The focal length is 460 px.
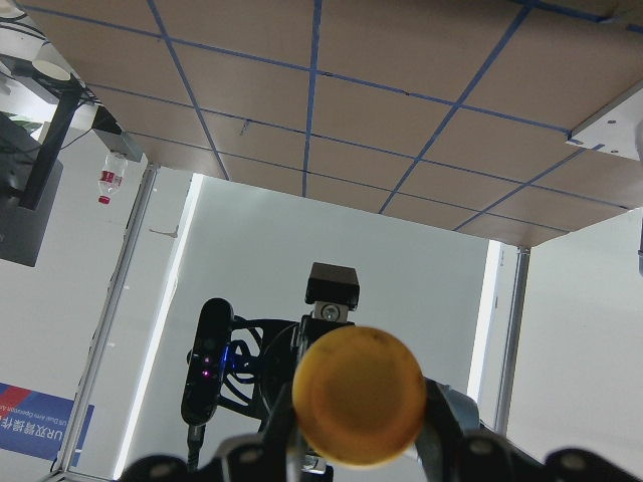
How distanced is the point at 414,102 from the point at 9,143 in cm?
96.3

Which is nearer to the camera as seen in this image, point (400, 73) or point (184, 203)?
point (400, 73)

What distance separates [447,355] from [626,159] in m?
1.466

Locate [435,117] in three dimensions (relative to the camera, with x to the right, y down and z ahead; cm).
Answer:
(18.7, -20.8, 80.5)

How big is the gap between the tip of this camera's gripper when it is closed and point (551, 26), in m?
0.553

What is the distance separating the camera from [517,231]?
1.344 metres

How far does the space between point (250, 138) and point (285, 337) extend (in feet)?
2.736

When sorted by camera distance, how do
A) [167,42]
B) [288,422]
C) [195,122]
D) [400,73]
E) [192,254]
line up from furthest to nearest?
1. [192,254]
2. [195,122]
3. [167,42]
4. [400,73]
5. [288,422]

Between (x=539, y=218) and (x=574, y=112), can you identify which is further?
(x=539, y=218)

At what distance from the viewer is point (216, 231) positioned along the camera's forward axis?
2.221 metres

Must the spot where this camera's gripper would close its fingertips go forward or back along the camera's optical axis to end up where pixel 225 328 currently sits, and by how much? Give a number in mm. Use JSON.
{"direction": "forward", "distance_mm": 161}

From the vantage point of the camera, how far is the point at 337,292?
9.35 inches

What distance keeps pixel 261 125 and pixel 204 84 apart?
15.7cm

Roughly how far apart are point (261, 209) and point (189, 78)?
1.377 metres

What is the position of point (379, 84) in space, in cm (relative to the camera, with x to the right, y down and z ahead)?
(8.3, -24.4, 74.0)

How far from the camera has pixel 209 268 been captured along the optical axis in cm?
220.5

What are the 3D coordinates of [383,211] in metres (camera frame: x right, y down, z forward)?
(0.171, -0.081, 1.418)

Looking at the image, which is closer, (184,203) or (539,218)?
(539,218)

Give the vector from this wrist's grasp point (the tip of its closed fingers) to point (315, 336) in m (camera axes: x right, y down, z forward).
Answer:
(-0.016, -0.013, 0.062)

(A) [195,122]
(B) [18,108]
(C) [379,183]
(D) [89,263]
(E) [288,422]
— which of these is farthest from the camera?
(D) [89,263]

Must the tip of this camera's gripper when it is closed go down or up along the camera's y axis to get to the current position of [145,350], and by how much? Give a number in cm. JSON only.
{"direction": "down", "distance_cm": 48.0}

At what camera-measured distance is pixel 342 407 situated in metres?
0.133

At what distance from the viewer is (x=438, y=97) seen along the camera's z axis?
0.742m

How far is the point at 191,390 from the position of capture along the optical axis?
12.36 inches

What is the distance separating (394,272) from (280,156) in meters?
1.156

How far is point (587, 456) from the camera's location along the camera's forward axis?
102mm

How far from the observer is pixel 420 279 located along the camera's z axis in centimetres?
214.6
